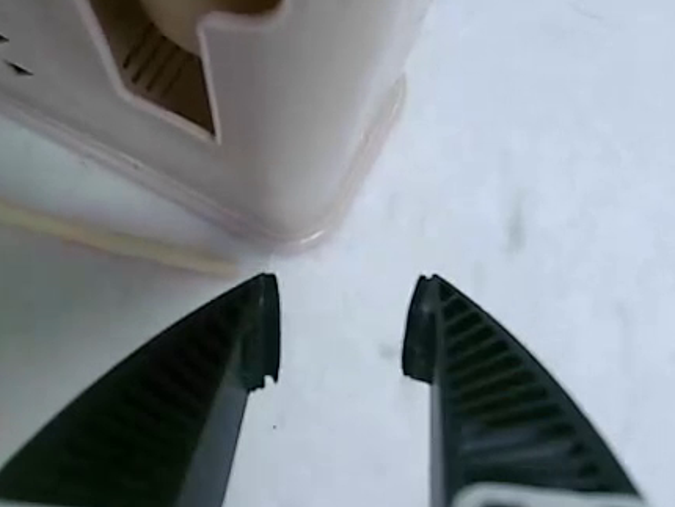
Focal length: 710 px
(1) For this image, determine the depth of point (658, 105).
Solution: approx. 9.0 in
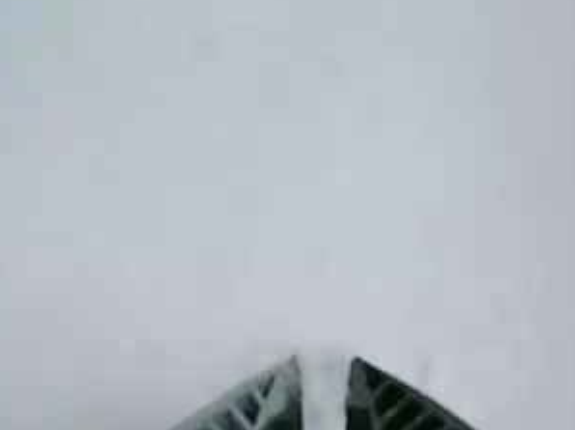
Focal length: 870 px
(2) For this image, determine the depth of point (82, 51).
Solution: approx. 14.4 in
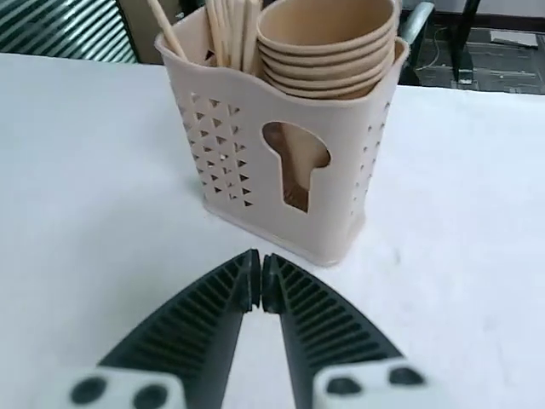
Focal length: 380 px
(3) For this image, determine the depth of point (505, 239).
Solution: approx. 13.1 in
